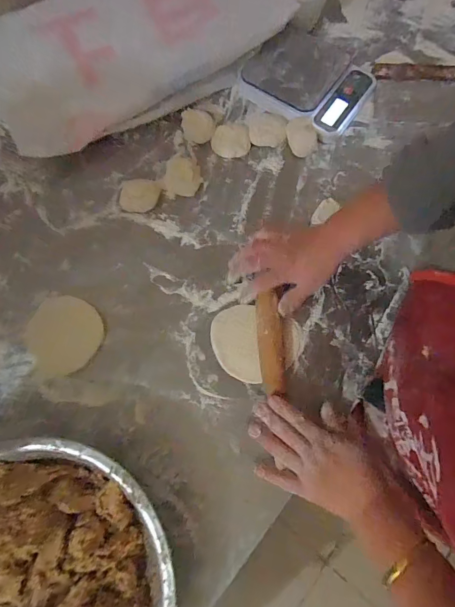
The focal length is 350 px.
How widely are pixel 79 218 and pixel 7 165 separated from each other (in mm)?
147

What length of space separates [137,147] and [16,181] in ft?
0.63

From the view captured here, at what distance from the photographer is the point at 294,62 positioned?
0.54 metres

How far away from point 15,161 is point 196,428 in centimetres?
48.1

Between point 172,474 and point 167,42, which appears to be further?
point 167,42

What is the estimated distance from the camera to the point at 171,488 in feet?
1.47

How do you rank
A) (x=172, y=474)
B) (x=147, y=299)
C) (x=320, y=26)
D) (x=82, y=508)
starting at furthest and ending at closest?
(x=320, y=26)
(x=147, y=299)
(x=172, y=474)
(x=82, y=508)

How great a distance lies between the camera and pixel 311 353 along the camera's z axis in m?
0.48

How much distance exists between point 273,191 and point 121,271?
25.7 centimetres

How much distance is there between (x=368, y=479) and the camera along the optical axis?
0.39 meters

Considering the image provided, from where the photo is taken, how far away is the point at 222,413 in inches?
18.29

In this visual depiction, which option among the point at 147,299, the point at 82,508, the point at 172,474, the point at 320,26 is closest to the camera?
the point at 82,508

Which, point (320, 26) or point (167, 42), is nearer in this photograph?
point (167, 42)

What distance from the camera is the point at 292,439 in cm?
42.0

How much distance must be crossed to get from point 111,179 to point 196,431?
1.275 ft

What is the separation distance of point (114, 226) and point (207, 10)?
0.36 metres

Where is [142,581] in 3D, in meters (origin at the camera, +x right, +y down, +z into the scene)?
(-0.092, 0.303, 0.409)

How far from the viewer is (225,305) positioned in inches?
19.33

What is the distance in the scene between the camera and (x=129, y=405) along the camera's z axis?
0.47 meters

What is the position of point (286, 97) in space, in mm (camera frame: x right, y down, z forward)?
(94, -326, 537)

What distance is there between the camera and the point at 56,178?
1.748 ft

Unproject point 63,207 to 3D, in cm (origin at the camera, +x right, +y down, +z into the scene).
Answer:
(-24.7, -14.6, 53.0)

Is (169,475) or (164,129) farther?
(164,129)
